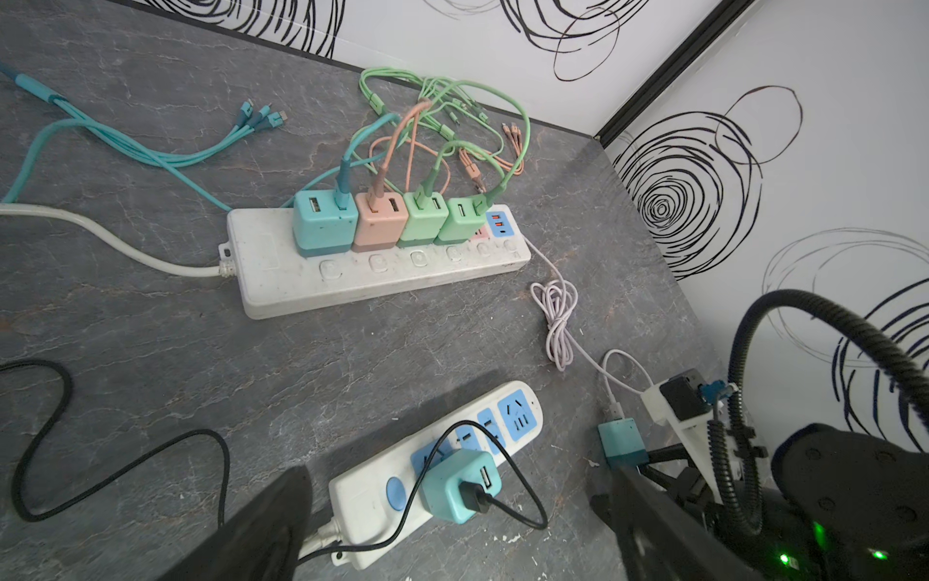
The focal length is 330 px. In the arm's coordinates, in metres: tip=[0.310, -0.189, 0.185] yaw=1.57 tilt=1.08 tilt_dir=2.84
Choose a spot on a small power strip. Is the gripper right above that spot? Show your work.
Small power strip: pixel (288, 283)
Spot straight below the gripper: (347, 489)
Offset right in the picture ≈ -0.065 m
Offset up in the picture ≈ 0.126 m
Picture right, in the arm's axes = (cos(yaw), sin(yaw)) = (cos(1.57), sin(1.57)) = (0.001, 1.000)
Picture up, in the arm's axes = (-sin(yaw), cos(yaw)) = (-1.000, 0.001)
Move = offset right × picture right + offset up × picture up = -0.065 × (0.001, 1.000) + 0.126 × (-1.000, 0.001) = (-0.126, -0.065) m
Target = tip + move = (0.310, -0.189) + (-0.126, -0.065) = (0.184, -0.254) m
Distance to move = √((-0.126)² + (-0.065)²) = 0.142 m
Lined up (within 0.02 m)? 0.142 ≥ 0.02, so no
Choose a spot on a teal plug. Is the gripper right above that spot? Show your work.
Teal plug: pixel (469, 465)
Spot straight below the gripper: (347, 489)
Offset right in the picture ≈ 0.064 m
Offset up in the picture ≈ 0.012 m
Picture right, in the arm's axes = (cos(yaw), sin(yaw)) = (cos(1.57), sin(1.57)) = (0.001, 1.000)
Picture up, in the arm's axes = (-sin(yaw), cos(yaw)) = (-1.000, 0.001)
Move = offset right × picture right + offset up × picture up = 0.064 × (0.001, 1.000) + 0.012 × (-1.000, 0.001) = (-0.012, 0.064) m
Target = tip + move = (0.310, -0.189) + (-0.012, 0.064) = (0.298, -0.125) m
Distance to move = √((-0.012)² + 0.064²) = 0.065 m
Lined up (within 0.02 m)? 0.065 ≥ 0.02, so no
